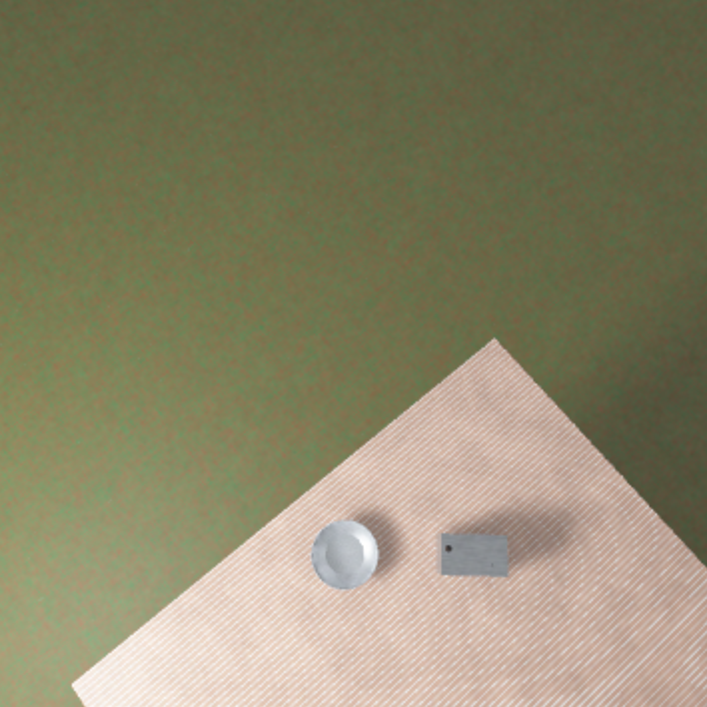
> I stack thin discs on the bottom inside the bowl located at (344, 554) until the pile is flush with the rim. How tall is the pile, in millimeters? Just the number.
25
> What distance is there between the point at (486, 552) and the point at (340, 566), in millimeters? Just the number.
233
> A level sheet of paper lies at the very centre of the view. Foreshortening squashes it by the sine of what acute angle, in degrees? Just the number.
73
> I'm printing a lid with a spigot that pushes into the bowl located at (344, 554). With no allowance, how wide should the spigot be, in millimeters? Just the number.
103
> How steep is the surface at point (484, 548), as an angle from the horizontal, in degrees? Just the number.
0
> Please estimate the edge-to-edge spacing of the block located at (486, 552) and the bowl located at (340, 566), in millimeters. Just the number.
94
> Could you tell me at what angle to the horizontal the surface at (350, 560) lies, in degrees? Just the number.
1
